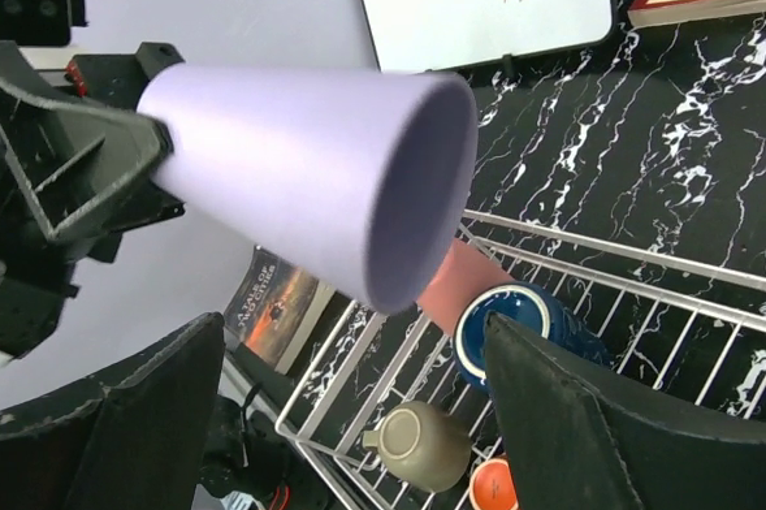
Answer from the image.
If the photo is revealed on screen with a downward wipe, which of the pink cup or the beige mug at pixel (420, 442) shows up first? Answer: The pink cup
In the camera image, with column numbers increasing rightward, does the blue mug at pixel (524, 302) have a smaller or larger column number than the gripper? Answer: Larger
